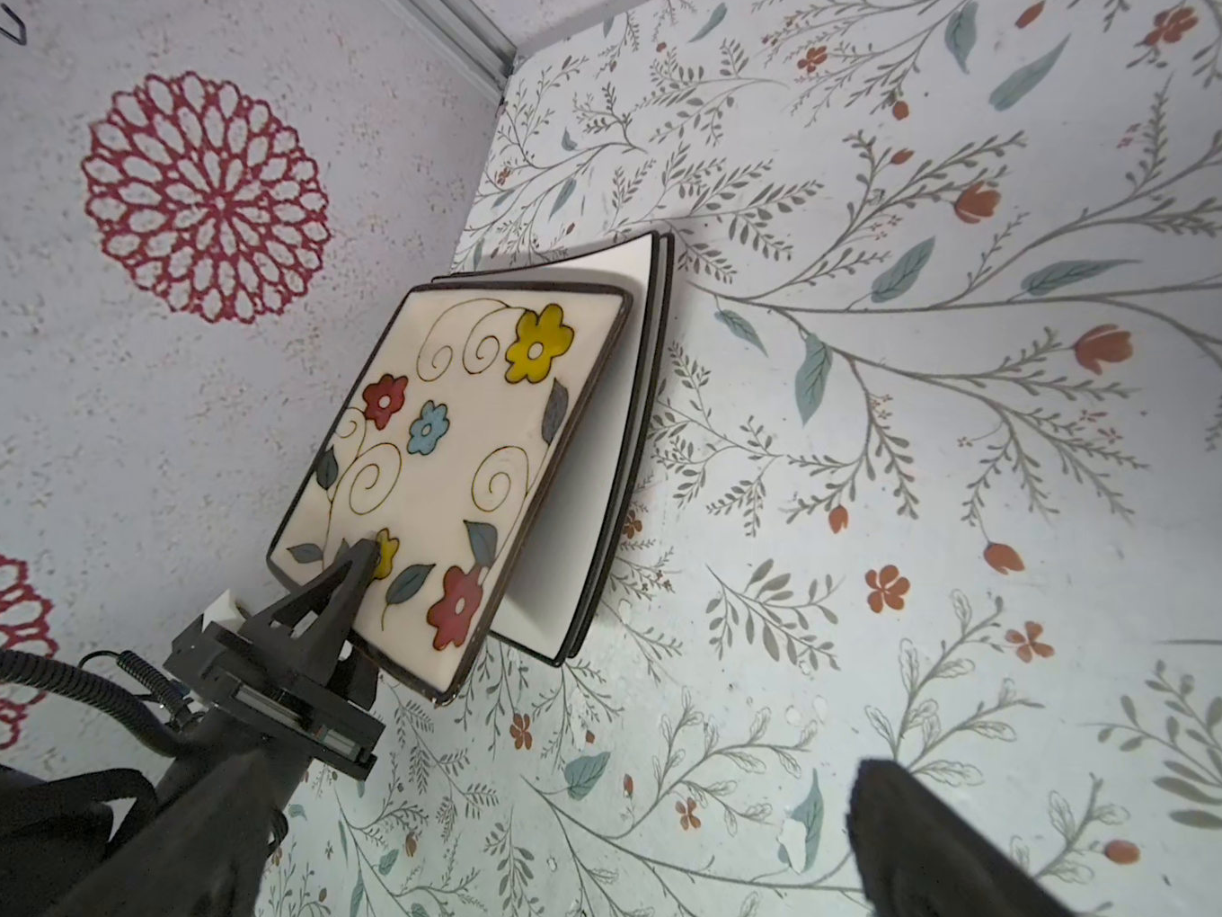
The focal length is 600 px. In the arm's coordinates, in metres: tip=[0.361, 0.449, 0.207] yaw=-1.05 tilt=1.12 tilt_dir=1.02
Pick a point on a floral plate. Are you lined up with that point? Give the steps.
Floral plate: pixel (456, 449)
Spot straight below the gripper: (920, 771)
Gap right in the image ≈ -0.191 m
Gap up in the image ≈ 0.159 m
Image right, in the arm's axes = (cos(yaw), sin(yaw)) = (cos(-1.05), sin(-1.05)) = (0.498, -0.867)
Image up, in the arm's axes = (-sin(yaw), cos(yaw)) = (0.867, 0.498)
Move = gap right × image right + gap up × image up = -0.191 × (0.498, -0.867) + 0.159 × (0.867, 0.498) = (0.043, 0.245) m
Goal = tip + move = (0.361, 0.449) + (0.043, 0.245) = (0.404, 0.694) m
Length of the move = √(0.043² + 0.245²) = 0.249 m
Lined up (within 0.02 m)? 0.249 ≥ 0.02, so no
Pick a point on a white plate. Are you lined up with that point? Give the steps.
White plate: pixel (554, 585)
Spot straight below the gripper: (920, 771)
Gap right in the image ≈ -0.140 m
Gap up in the image ≈ 0.079 m
Image right, in the arm's axes = (cos(yaw), sin(yaw)) = (cos(-1.05), sin(-1.05)) = (0.498, -0.867)
Image up, in the arm's axes = (-sin(yaw), cos(yaw)) = (0.867, 0.498)
Move = gap right × image right + gap up × image up = -0.140 × (0.498, -0.867) + 0.079 × (0.867, 0.498) = (-0.001, 0.161) m
Goal = tip + move = (0.361, 0.449) + (-0.001, 0.161) = (0.360, 0.610) m
Length of the move = √((-0.001)² + 0.161²) = 0.161 m
Lined up (within 0.02 m)? 0.161 ≥ 0.02, so no
